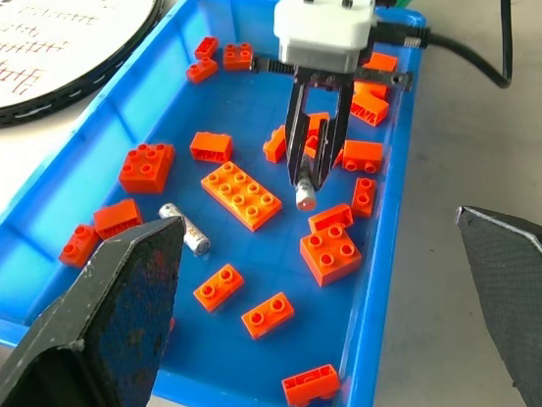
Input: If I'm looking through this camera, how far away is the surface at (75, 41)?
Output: 44.3 cm
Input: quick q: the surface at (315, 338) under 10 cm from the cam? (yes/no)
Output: no
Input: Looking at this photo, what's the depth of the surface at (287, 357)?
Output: 22.6 cm
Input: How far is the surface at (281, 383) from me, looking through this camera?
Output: 21.8 cm
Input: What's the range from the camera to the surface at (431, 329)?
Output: 23.4 cm
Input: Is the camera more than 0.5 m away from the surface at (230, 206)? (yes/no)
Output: no
